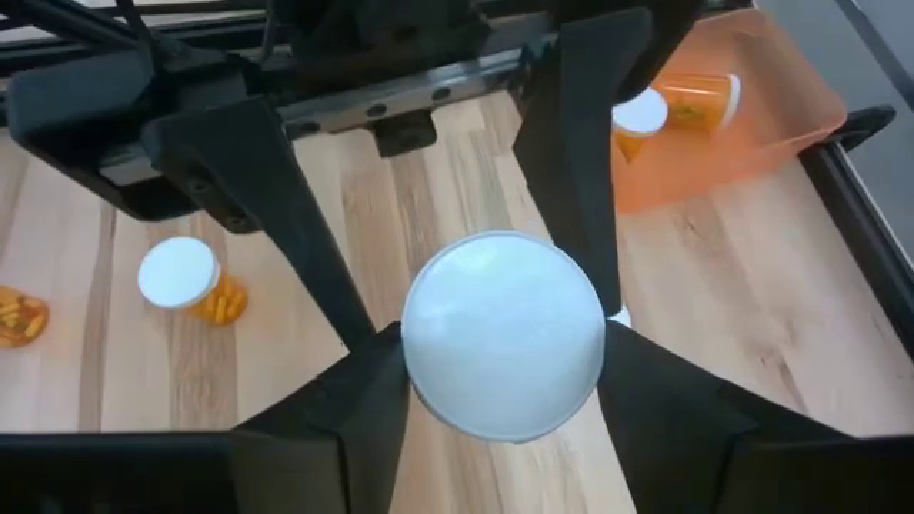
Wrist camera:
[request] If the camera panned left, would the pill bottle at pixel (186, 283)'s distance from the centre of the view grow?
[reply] no
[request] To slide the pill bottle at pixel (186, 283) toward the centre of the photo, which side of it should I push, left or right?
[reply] left
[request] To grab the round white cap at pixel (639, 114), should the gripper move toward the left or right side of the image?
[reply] right
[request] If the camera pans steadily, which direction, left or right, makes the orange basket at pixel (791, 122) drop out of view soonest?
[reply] left
